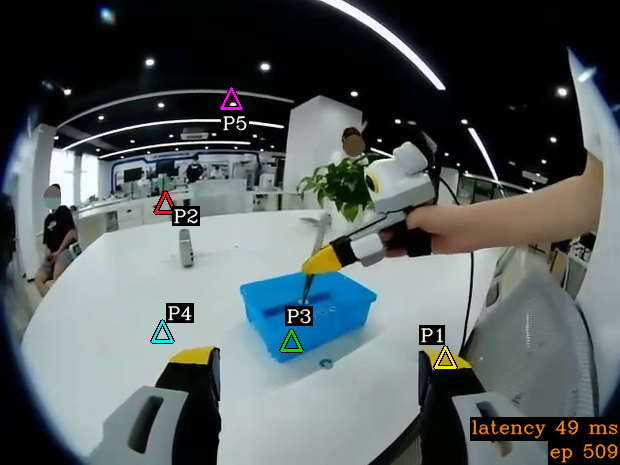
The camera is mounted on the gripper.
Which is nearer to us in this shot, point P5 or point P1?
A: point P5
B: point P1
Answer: B
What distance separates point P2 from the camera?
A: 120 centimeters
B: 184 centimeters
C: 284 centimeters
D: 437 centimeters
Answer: B
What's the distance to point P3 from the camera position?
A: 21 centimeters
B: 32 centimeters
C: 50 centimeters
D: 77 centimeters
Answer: A
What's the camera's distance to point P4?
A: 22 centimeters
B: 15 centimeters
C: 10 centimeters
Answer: A
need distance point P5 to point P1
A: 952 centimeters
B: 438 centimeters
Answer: B
